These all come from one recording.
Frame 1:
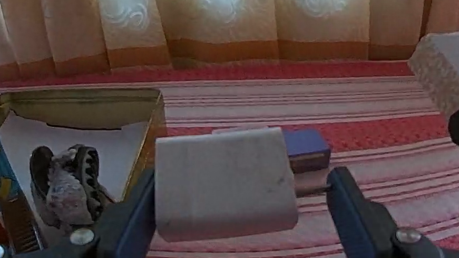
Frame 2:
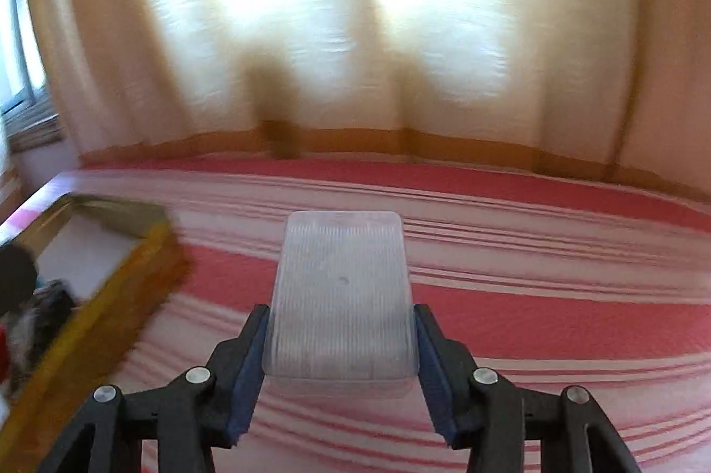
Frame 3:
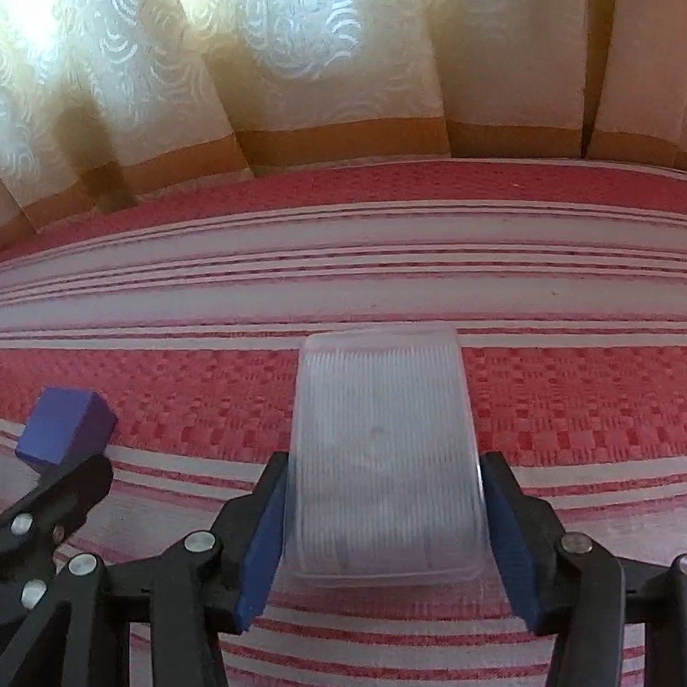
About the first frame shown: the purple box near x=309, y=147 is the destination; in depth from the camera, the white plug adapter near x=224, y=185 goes farther
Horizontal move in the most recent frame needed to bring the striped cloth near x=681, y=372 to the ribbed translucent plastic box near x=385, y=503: left.
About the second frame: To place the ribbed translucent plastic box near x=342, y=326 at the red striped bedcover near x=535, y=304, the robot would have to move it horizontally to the right in the image.
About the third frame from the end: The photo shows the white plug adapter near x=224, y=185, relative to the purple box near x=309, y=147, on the left.
